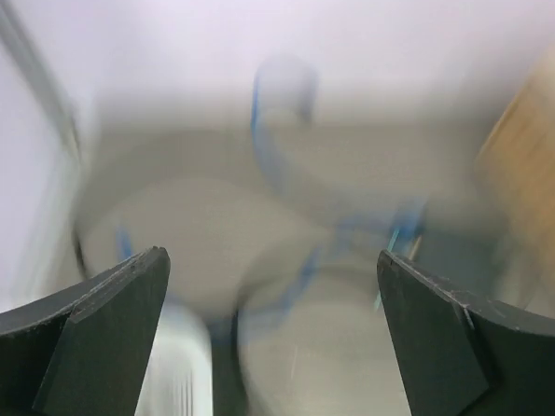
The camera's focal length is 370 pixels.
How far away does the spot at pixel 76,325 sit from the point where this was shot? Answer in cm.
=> 8.2 centimetres from the camera.
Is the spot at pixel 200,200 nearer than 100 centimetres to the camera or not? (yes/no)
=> Yes
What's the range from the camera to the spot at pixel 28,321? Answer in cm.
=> The depth is 7.6 centimetres.
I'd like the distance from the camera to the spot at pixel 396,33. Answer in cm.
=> Roughly 53.2 centimetres.
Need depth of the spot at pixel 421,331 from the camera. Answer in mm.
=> 106 millimetres.
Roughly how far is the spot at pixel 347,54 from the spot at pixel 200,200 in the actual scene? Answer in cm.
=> About 32.5 centimetres apart.
